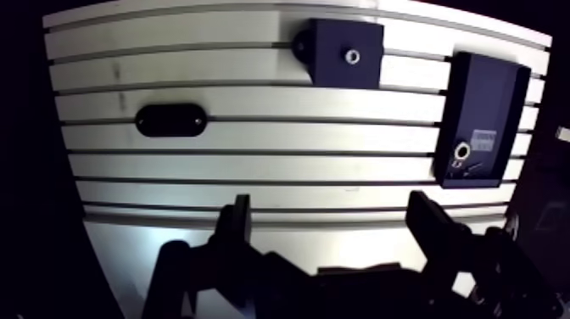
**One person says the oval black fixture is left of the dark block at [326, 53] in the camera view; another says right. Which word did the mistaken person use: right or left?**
right

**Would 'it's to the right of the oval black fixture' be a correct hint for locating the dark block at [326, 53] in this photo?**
yes

